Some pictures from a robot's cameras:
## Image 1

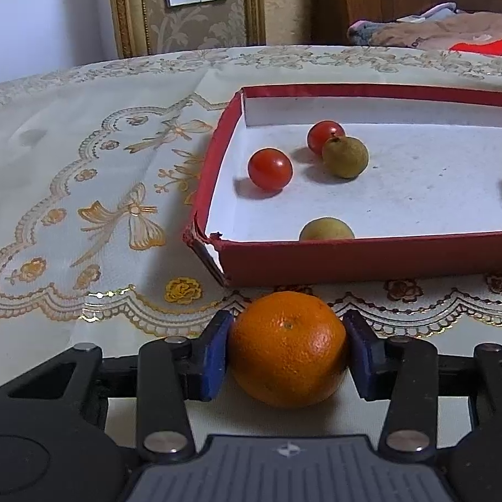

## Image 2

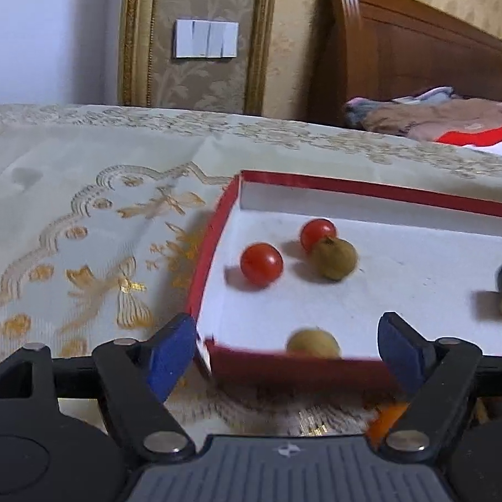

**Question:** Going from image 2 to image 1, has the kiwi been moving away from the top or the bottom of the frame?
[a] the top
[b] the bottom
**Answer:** [b] the bottom

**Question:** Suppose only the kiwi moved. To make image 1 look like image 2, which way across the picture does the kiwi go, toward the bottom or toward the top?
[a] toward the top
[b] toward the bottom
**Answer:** [b] toward the bottom

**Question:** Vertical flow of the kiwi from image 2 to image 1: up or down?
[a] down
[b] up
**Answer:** [b] up

